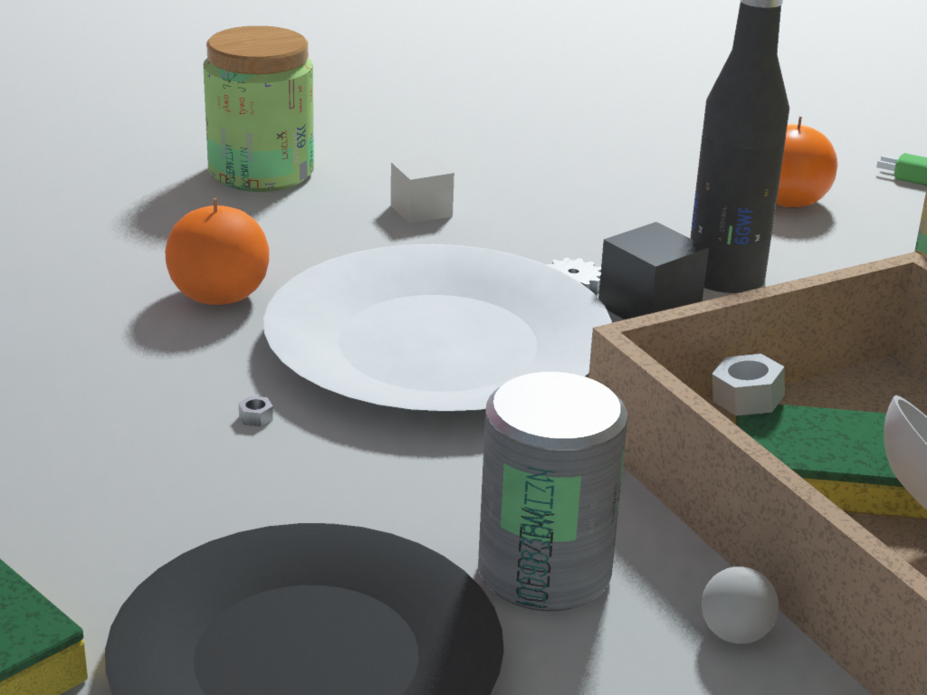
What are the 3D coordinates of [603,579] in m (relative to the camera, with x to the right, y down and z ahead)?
(0.075, 0.125, 0.856)

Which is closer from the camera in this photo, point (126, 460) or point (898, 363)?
point (126, 460)

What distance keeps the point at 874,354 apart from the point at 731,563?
0.884 feet

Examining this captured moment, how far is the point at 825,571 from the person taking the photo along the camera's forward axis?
81.6 cm

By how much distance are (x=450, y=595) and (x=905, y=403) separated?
0.286 m

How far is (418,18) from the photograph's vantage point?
173.8 centimetres

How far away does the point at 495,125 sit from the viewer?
4.819ft

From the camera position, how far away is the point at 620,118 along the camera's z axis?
149.6 centimetres

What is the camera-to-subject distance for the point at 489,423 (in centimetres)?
82.0

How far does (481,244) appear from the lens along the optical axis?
4.086ft

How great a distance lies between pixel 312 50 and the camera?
163.4 centimetres

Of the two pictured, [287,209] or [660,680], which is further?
[287,209]

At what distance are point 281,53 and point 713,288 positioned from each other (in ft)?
1.284

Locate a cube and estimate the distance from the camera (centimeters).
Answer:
(422, 189), 126.5 centimeters

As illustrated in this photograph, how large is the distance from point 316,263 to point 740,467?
0.449m

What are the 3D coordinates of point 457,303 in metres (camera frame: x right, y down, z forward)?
(-0.004, -0.032, 1.149)

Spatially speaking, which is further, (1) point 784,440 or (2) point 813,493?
(1) point 784,440

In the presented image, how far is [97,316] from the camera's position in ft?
3.681
